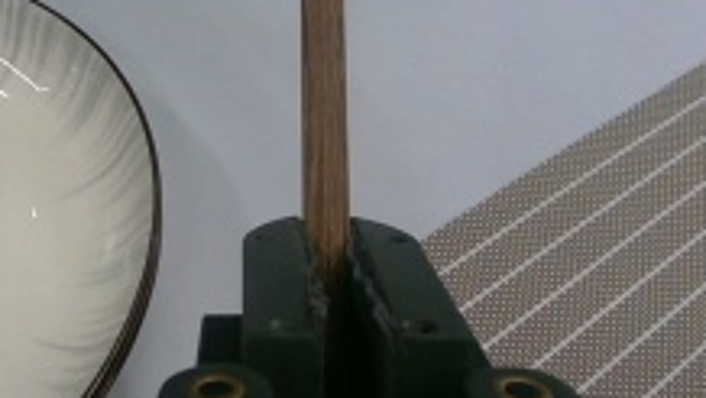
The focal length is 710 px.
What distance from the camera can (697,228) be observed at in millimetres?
251

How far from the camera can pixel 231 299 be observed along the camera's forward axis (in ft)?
0.668

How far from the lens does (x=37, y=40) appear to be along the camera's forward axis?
20.3 cm

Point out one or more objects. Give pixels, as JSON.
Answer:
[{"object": "long brown chopstick", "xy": [322, 79]}]

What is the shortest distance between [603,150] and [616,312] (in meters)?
0.065

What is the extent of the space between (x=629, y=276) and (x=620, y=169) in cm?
4.4

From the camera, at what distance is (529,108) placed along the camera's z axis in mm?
270

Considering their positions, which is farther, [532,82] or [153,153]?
[532,82]

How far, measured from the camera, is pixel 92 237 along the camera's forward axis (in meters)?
0.185

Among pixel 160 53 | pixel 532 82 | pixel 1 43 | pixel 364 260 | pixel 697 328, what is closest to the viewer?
pixel 364 260

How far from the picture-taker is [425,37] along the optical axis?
0.926 feet

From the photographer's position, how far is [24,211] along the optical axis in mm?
192

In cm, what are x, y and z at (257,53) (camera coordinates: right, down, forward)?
(-3.6, -5.4, 26.1)

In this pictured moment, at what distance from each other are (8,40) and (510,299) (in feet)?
0.568

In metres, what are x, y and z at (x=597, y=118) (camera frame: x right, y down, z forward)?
(0.088, -0.029, 0.273)

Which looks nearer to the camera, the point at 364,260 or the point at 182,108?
the point at 364,260

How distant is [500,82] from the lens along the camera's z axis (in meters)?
0.275
